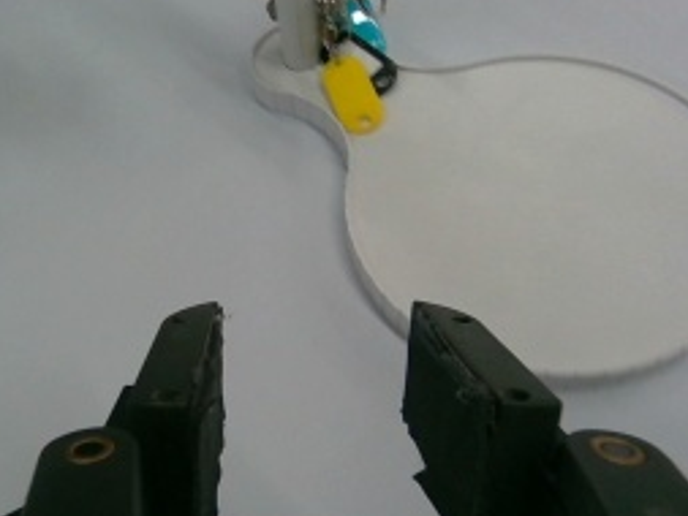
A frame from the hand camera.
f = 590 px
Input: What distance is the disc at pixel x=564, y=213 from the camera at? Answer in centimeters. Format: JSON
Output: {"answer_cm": 25.6}
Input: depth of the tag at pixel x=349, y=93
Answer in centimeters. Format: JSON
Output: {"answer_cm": 29.3}
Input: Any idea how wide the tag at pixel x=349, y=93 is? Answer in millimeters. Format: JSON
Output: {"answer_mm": 23}
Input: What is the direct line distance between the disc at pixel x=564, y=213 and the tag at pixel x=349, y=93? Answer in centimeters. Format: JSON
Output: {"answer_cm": 11.6}
